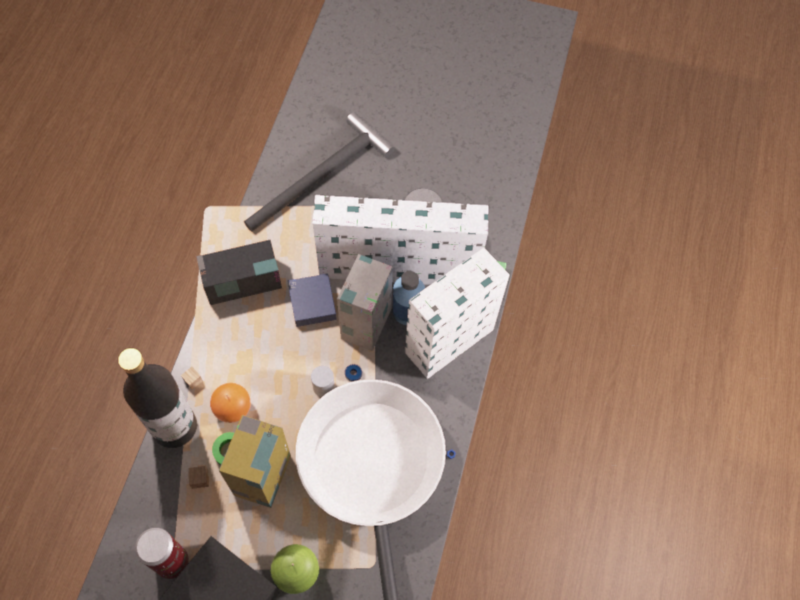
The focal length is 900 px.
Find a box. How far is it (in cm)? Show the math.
Position in the image: (239, 272)
Edge pixels: (202, 280), (276, 263)
Size in the image = √((276 − 202)² + (280 − 263)²) = 76 px
Real size ≈ 12.9 cm
Depth = focal length × real size / size in the image = 900 × 12.9 / 76 = 152.8 cm
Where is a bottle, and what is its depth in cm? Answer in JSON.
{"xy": [404, 294], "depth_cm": 150.8}
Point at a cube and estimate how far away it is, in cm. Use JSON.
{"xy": [191, 377], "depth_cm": 151.9}
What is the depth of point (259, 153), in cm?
248.6
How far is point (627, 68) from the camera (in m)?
2.645
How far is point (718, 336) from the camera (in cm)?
228.3
